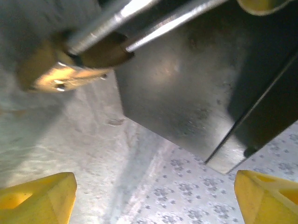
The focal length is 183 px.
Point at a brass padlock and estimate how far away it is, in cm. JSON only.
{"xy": [60, 72], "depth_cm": 4.8}
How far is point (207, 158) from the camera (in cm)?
12.1
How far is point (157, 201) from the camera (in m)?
0.622
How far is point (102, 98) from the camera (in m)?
0.109
